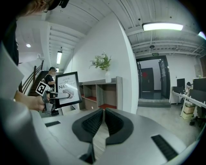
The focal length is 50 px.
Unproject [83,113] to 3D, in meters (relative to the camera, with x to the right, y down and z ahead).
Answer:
(-0.036, 0.054, 0.076)

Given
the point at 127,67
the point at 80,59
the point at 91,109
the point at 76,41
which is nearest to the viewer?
the point at 127,67

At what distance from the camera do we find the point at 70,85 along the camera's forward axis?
266 millimetres

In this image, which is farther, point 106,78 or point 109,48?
point 109,48

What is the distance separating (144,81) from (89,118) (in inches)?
141.08

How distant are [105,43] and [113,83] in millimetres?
624

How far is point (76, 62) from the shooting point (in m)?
1.343

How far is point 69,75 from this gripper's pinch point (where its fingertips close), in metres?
0.299

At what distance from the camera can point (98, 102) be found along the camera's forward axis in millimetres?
558

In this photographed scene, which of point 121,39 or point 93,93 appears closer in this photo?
point 121,39

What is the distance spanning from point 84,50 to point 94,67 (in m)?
0.703

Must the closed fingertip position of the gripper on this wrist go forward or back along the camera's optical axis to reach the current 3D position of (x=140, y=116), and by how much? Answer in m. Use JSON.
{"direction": "back", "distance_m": 0.049}

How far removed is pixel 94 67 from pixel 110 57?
32.1 centimetres

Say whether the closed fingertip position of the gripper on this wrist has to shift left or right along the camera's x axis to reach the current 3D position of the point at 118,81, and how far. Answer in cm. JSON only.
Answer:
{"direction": "right", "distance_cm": 13.4}

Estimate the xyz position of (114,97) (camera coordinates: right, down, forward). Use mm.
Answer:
(124, 168, 544)

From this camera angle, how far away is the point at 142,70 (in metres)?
2.588

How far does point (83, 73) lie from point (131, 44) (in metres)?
2.201

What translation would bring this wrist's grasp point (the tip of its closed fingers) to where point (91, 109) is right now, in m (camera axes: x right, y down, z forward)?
(-0.228, 0.442, 0.752)

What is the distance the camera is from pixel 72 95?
25.5 cm

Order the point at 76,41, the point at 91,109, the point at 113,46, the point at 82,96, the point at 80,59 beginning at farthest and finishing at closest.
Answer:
the point at 76,41 → the point at 80,59 → the point at 91,109 → the point at 82,96 → the point at 113,46

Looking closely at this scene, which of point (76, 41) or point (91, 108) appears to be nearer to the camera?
point (91, 108)

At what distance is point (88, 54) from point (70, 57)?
1.848m

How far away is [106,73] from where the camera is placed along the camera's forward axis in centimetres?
50.0

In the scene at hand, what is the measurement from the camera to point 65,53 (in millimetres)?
1751

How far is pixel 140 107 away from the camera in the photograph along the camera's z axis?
203.3 cm

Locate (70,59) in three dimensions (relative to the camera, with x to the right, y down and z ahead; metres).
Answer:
(-1.508, -1.103, 1.830)

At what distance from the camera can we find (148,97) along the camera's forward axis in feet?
7.675
